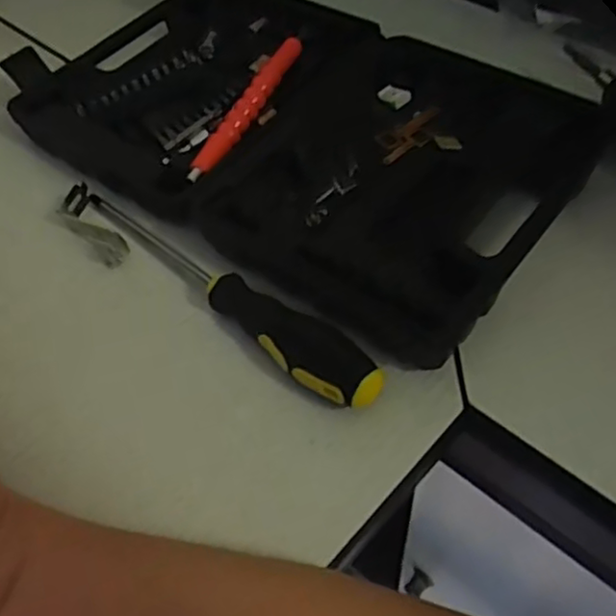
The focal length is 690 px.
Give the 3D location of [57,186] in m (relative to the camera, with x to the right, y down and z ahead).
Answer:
(-0.168, -0.082, 0.454)

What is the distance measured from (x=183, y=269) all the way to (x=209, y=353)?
2.46 inches

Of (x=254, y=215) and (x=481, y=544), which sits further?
(x=481, y=544)

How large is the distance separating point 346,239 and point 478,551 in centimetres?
29.1

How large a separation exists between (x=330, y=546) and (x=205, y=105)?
293 millimetres

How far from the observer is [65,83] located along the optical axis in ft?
1.56

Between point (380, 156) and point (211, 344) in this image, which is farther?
point (380, 156)

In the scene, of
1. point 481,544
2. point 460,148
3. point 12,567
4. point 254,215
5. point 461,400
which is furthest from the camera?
point 481,544

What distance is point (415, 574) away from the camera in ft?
2.25

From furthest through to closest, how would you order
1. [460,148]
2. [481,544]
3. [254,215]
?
[481,544] → [460,148] → [254,215]

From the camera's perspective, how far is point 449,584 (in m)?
0.63

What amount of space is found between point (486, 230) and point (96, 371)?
8.71 inches

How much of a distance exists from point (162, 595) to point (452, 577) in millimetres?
452

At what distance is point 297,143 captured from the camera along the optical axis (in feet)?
1.37

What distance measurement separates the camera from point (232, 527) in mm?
302

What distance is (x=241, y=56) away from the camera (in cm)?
51.6

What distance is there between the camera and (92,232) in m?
0.41

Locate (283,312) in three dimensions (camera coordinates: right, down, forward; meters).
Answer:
(-0.012, 0.002, 0.344)

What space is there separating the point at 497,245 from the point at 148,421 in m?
0.20

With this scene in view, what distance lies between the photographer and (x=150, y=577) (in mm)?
226

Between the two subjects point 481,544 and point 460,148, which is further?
point 481,544

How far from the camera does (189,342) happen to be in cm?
36.5

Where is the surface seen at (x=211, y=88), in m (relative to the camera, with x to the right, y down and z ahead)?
(-0.065, -0.148, 0.458)
